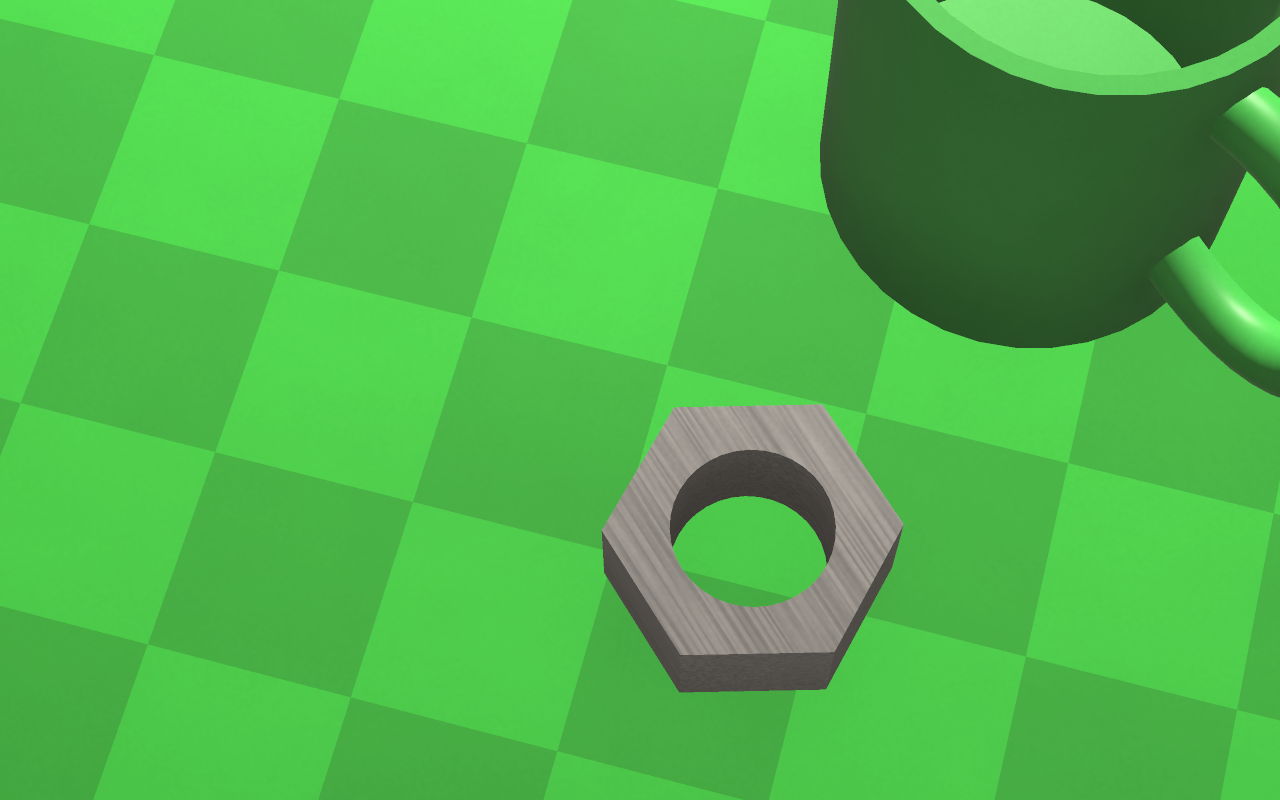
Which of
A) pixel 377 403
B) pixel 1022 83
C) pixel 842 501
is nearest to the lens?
pixel 1022 83

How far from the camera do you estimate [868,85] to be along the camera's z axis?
1.212 ft

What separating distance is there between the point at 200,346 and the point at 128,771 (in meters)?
0.070

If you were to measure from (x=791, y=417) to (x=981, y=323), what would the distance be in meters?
0.040

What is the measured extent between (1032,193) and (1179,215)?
27 mm

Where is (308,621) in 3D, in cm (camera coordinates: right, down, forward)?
(-5.1, 3.4, 39.5)

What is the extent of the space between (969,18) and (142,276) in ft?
0.468

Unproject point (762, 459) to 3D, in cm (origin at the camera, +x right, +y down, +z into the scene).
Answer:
(1.8, 0.9, 38.7)

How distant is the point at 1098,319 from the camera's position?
40.3cm

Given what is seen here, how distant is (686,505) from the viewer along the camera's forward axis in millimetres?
392

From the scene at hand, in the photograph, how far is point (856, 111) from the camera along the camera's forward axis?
38.1 centimetres

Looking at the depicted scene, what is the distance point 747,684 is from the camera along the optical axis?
38.7 cm

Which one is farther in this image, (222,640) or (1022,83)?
(222,640)

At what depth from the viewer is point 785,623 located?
1.224 feet

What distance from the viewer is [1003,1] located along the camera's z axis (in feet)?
1.412

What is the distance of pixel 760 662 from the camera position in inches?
14.79
